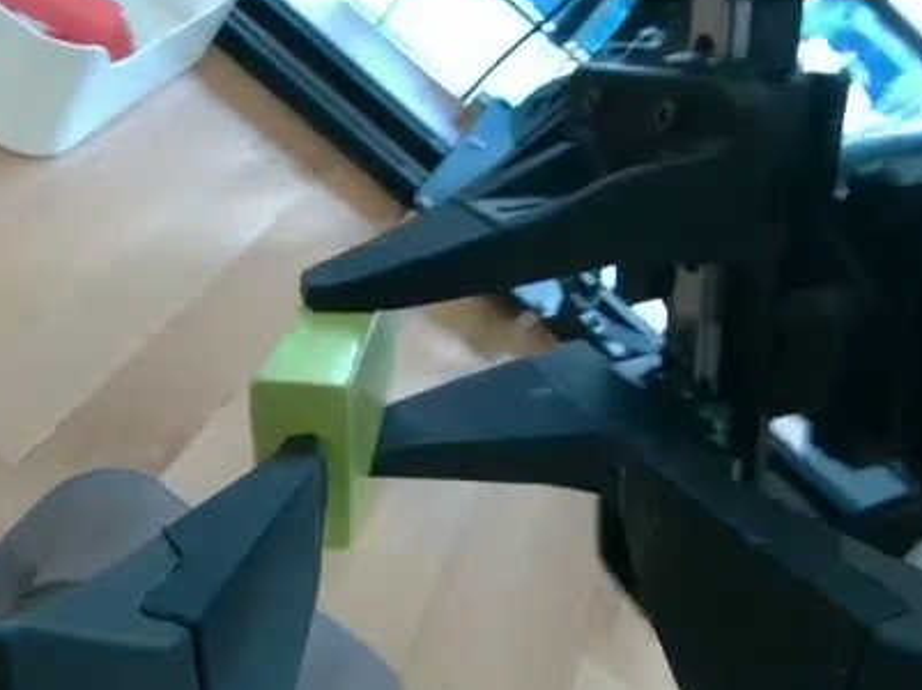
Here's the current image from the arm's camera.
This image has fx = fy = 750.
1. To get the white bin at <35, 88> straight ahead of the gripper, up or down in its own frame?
up
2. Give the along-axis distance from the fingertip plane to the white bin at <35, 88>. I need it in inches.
10.6 in
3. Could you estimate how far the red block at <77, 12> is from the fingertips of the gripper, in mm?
372 mm
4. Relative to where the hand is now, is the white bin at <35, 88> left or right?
left
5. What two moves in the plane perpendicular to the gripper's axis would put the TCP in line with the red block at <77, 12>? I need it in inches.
left by 6.8 in, up by 3.5 in
